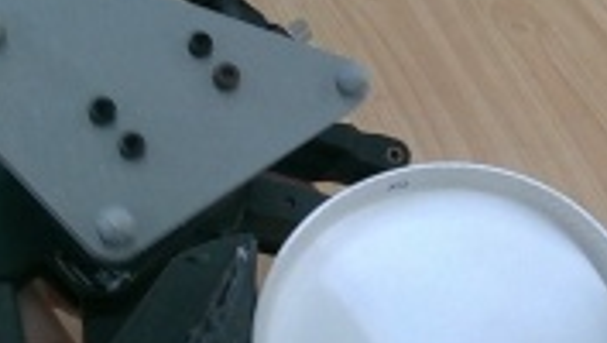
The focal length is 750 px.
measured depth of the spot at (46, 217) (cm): 17.3
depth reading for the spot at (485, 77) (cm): 38.7
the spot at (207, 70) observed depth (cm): 14.0
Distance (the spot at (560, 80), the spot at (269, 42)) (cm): 27.5
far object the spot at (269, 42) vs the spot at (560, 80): spot at (560, 80)
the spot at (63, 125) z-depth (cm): 13.5
